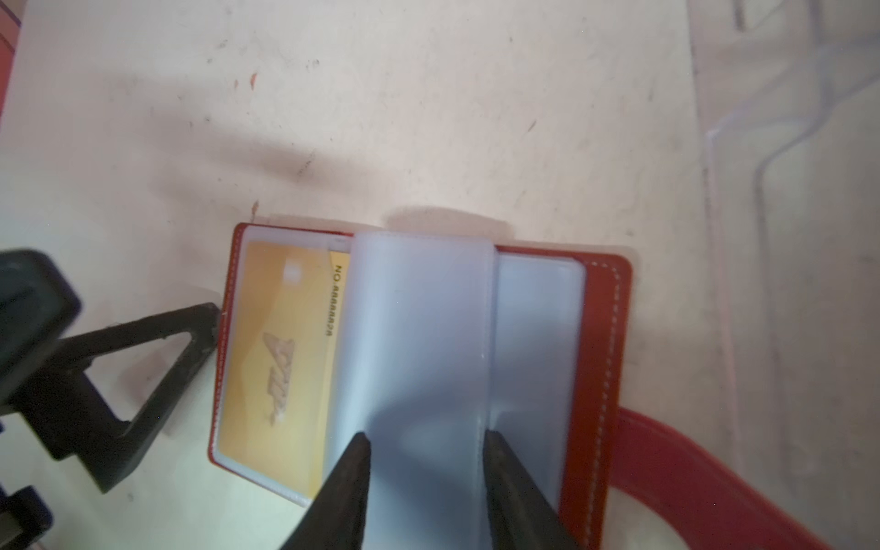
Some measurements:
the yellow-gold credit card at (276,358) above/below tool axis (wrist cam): 0.6 centimetres up
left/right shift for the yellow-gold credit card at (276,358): 5.6 centimetres to the left
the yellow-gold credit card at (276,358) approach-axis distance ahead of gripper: 3.3 centimetres
